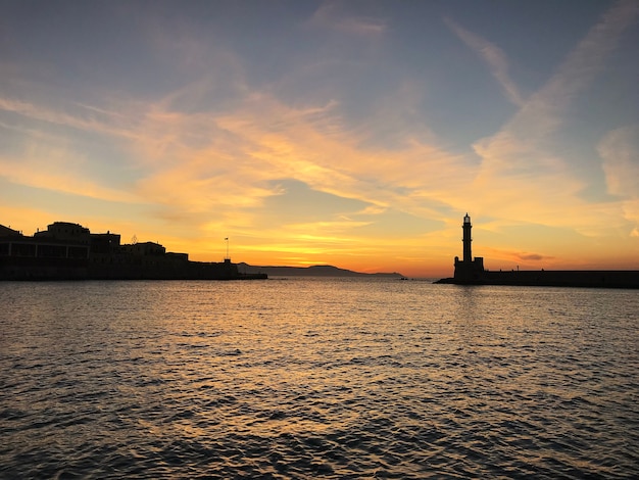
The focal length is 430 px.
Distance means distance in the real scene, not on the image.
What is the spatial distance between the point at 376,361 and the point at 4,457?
863 inches

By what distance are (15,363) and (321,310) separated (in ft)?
171

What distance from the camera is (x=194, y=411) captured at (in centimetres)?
1869

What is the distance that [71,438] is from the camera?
15.3 metres

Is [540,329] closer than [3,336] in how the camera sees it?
No

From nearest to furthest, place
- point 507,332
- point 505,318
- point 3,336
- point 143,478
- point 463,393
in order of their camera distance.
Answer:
point 143,478
point 463,393
point 3,336
point 507,332
point 505,318

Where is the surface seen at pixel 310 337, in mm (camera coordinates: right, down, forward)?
(-843, 9474, 42188)

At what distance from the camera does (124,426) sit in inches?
656

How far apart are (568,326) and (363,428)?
45364mm

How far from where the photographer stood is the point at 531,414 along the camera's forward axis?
62.2ft

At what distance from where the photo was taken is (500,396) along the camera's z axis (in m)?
21.7

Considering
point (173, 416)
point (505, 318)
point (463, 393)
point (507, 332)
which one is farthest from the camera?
point (505, 318)

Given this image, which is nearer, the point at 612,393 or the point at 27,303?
the point at 612,393

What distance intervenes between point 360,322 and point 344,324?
130 inches

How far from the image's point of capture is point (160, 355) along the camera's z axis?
3075 cm

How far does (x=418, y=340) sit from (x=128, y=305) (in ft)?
161

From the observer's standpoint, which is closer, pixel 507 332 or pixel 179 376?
pixel 179 376

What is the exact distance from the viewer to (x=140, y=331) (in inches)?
1681

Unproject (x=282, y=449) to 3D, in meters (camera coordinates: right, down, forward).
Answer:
(-1.27, 7.13, 14.76)

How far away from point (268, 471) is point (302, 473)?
102 cm

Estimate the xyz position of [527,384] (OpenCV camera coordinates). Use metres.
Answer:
(11.57, 8.05, 24.19)

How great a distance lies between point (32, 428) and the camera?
1605 centimetres

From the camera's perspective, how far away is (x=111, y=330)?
42.4 meters
